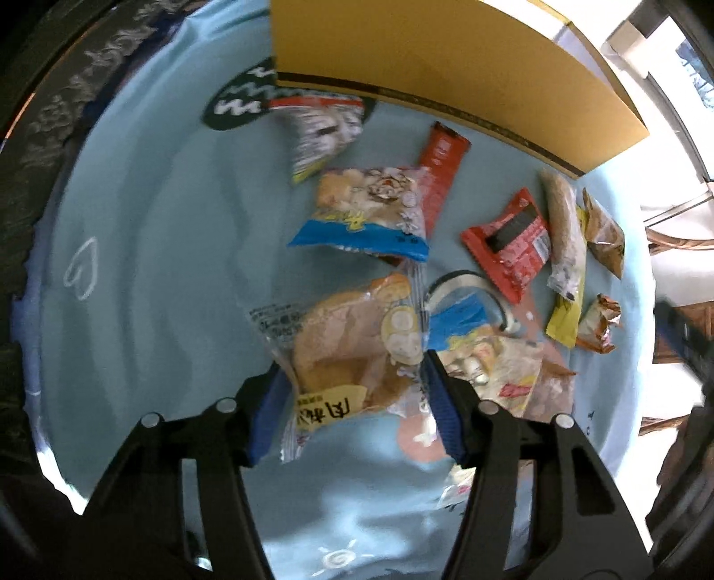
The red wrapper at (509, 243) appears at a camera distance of 166 mm.
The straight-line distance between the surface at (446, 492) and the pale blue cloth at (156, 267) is 256 mm.
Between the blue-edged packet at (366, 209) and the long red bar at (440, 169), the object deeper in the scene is the long red bar.
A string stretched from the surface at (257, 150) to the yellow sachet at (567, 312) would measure 267 mm.
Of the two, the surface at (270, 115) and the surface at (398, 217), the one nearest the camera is the surface at (398, 217).
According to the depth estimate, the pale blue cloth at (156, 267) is 149 mm from the camera.
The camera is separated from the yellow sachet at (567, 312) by 170 mm.
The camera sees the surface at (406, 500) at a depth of 145 mm.
